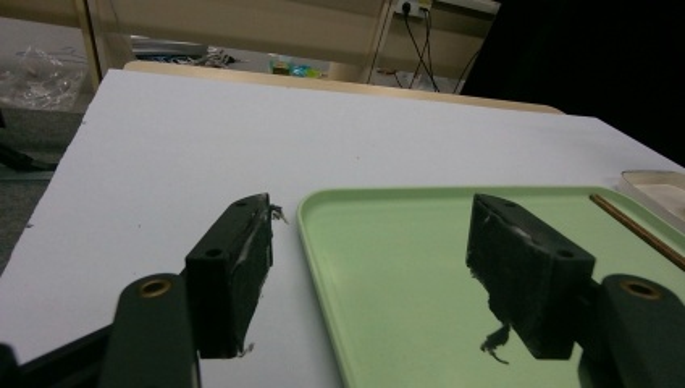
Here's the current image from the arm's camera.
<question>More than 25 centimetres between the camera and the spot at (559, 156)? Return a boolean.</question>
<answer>True</answer>
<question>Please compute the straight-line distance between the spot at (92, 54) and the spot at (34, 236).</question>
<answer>Roughly 155.5 centimetres</answer>
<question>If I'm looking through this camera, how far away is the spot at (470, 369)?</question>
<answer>Roughly 19.1 centimetres</answer>
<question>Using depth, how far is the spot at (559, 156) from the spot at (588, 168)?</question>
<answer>Roughly 3.7 centimetres</answer>
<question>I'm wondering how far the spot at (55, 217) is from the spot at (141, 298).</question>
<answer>Roughly 21.8 centimetres</answer>
